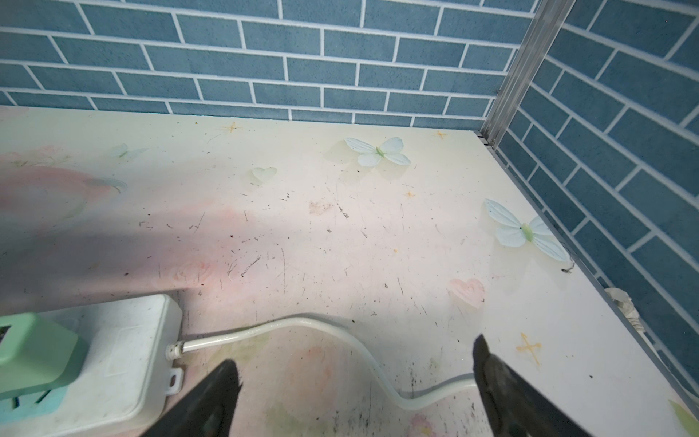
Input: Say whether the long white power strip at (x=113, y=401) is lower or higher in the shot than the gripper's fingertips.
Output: Lower.
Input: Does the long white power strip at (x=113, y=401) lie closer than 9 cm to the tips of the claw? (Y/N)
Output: N.
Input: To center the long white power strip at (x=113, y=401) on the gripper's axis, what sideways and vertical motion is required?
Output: 14.7 cm left, then 6.7 cm down.
